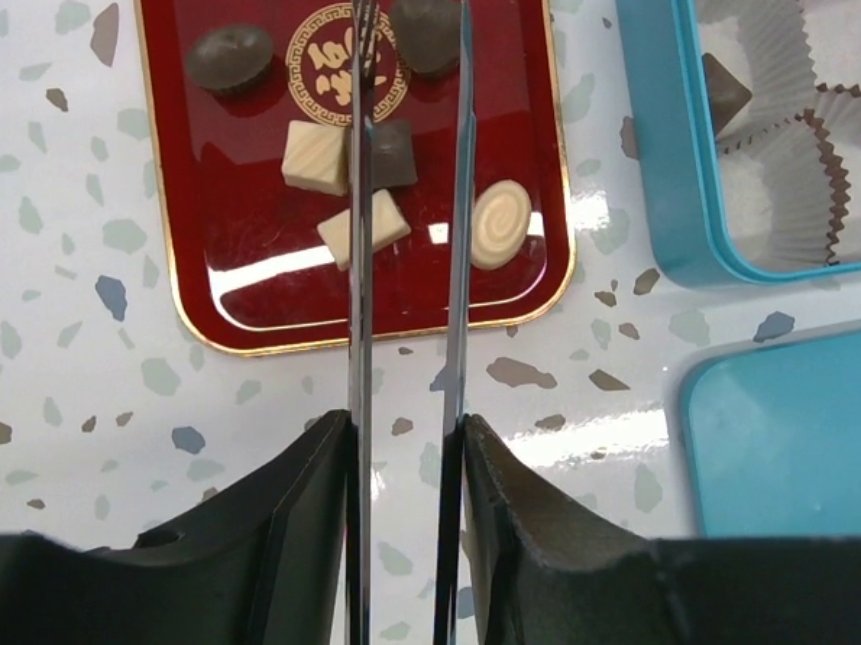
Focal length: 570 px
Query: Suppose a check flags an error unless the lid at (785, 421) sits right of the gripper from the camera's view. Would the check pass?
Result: Yes
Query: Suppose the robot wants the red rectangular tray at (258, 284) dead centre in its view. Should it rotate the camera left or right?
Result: Left
